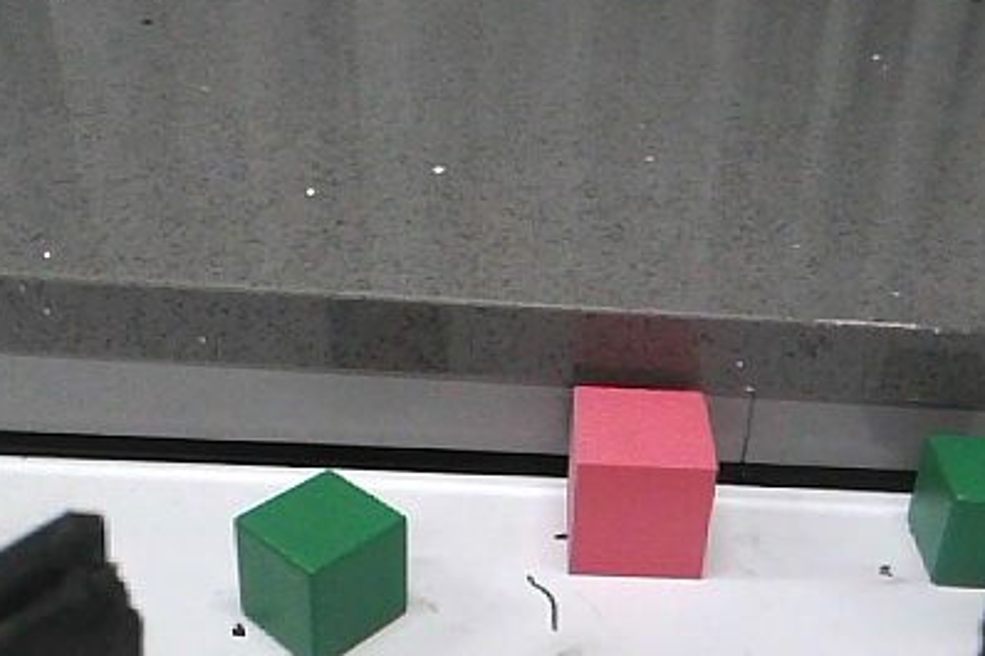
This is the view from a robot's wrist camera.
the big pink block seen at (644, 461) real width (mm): 59
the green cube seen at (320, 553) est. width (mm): 74
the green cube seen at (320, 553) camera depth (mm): 453
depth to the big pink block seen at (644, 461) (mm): 499
